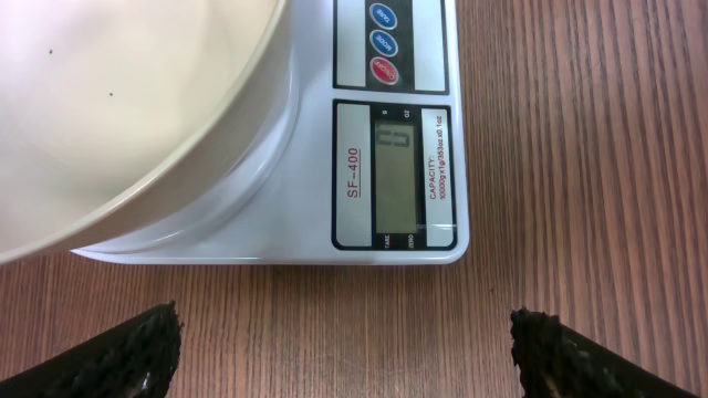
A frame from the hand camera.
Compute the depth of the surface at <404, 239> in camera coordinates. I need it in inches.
I'd estimate 6.2in.

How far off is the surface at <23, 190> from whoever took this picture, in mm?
Around 132mm.

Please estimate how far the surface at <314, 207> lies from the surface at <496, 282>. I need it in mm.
Close to 95mm.

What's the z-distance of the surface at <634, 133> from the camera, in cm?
That's 18.6cm.

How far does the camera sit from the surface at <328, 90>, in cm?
16.3cm.

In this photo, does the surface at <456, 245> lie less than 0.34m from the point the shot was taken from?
Yes

